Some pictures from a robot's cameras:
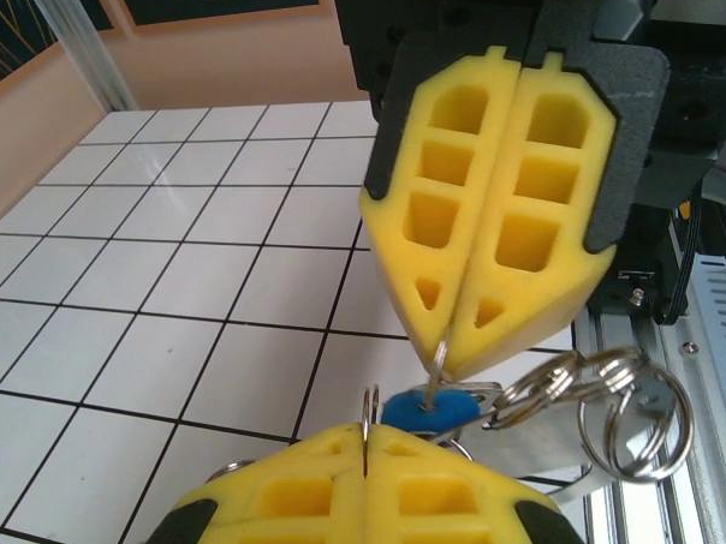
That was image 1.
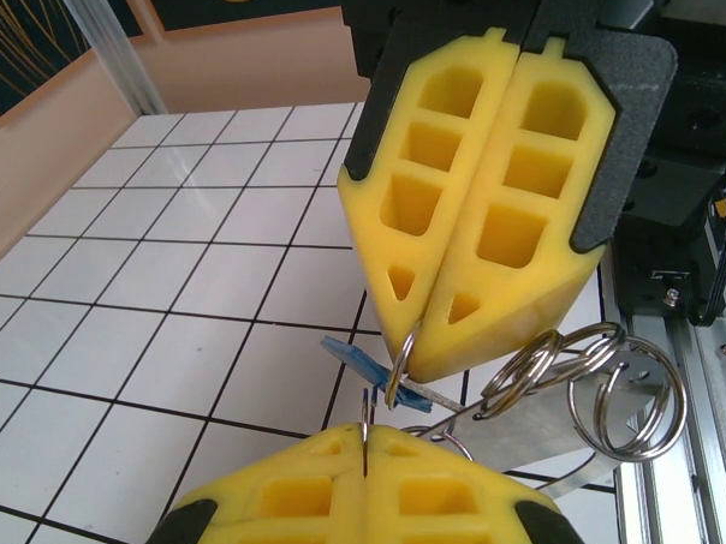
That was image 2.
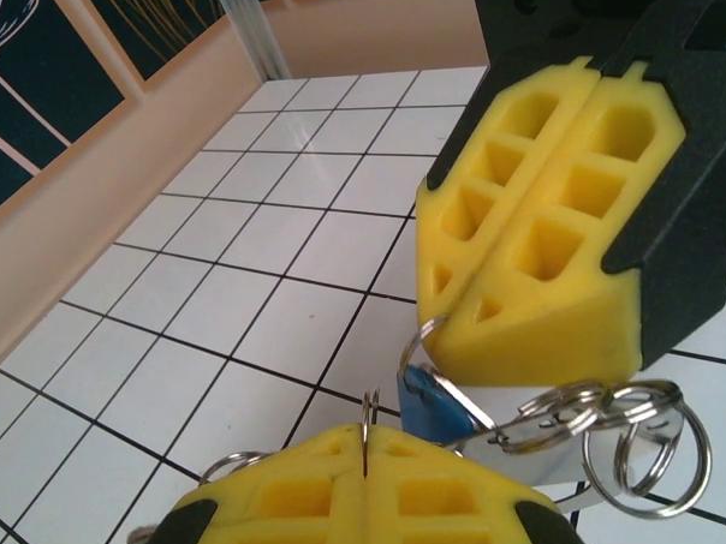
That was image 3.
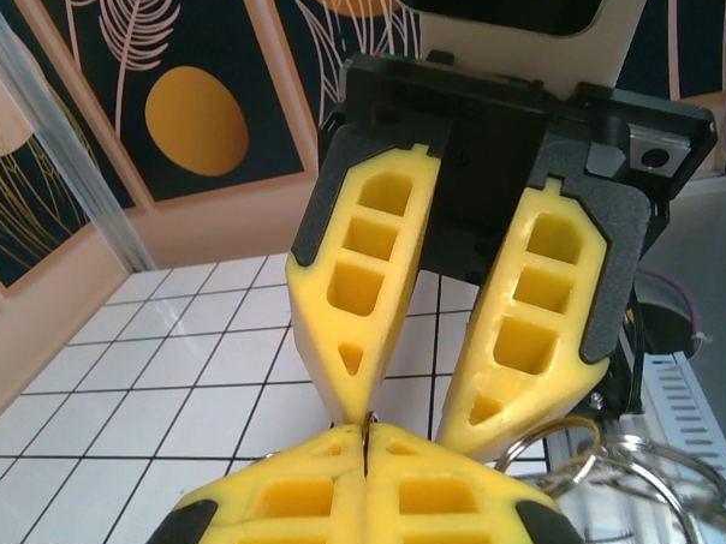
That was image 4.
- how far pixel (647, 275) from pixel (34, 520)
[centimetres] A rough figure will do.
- 71cm
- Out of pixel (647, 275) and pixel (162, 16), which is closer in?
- Pixel (647, 275)
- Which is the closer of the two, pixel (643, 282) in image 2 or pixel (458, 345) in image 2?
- Pixel (458, 345) in image 2
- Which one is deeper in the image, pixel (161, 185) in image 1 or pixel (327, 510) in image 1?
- Pixel (161, 185) in image 1
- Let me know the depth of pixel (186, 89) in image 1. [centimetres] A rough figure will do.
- 80cm
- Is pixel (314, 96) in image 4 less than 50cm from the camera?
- Nope
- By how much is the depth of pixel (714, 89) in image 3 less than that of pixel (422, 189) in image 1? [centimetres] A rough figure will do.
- 2cm
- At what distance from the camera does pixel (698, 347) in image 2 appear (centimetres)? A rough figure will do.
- 34cm
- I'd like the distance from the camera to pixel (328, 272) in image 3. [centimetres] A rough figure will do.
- 47cm
